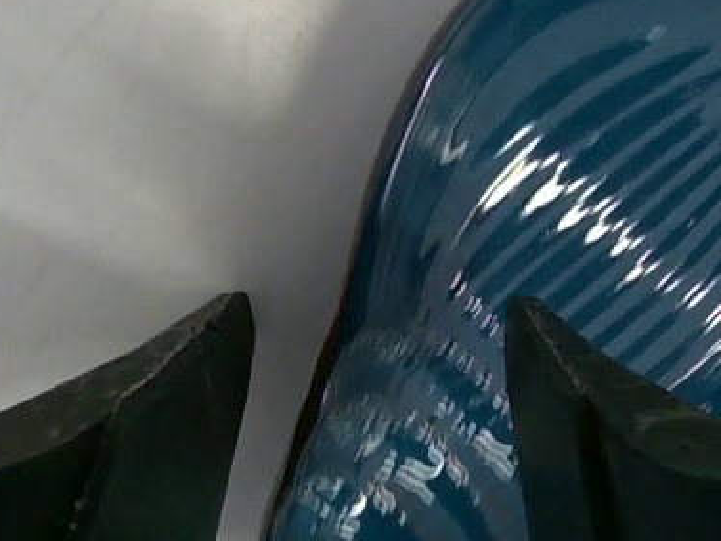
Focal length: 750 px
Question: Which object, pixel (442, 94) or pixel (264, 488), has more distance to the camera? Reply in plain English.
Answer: Pixel (264, 488), I'd say.

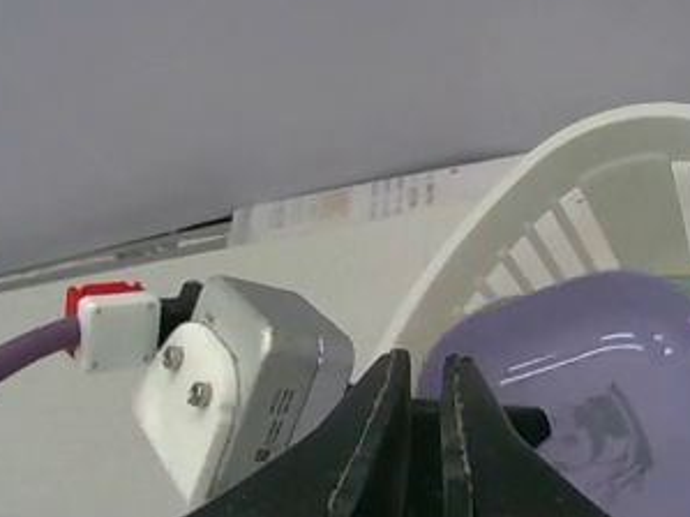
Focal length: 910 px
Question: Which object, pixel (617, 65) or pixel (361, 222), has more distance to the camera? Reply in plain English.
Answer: Pixel (361, 222), I'd say.

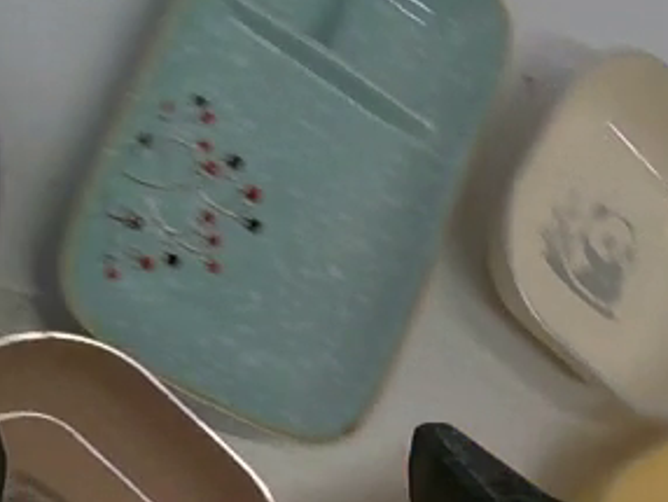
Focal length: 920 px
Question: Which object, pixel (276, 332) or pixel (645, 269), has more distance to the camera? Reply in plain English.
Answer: Pixel (645, 269), I'd say.

